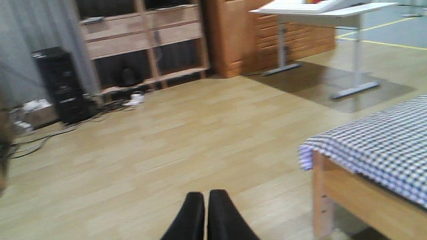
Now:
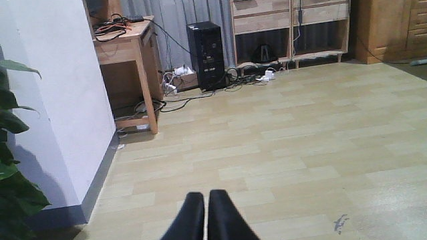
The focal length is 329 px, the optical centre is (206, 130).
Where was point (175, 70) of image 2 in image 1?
[25, 105]
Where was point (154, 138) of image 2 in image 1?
[2, 195]
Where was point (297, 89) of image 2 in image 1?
[167, 110]
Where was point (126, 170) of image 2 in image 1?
out of view
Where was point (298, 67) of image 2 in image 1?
[165, 87]
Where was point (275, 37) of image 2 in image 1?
[137, 58]
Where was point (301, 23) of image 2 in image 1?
[159, 44]
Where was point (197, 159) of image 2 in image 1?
[60, 213]
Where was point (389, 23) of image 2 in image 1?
[239, 39]
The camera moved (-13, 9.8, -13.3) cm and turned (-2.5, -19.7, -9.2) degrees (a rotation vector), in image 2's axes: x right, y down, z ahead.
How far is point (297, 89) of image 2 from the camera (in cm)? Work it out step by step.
In image 1: (167, 110)
Lens distortion: small
With the camera's turn undone = (167, 110) rotated by (2.5, 19.7, 9.2) degrees = (286, 98)
Disparity in x = 286 - 297 = -11 px
Pixels from centre = 286 - 206 = 80 px
Depth = (focal length × move right - pixels from centre × move ahead) / disparity = (329 × (-13) - 80 × (-13.3)) / (-11) = (-4277 - (-1064)) / (-11) = -3213 / (-11) = 292.1 cm
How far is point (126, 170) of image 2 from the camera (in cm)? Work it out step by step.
In image 1: out of view, so can't triangulate
Depth ≈ 202.4 cm
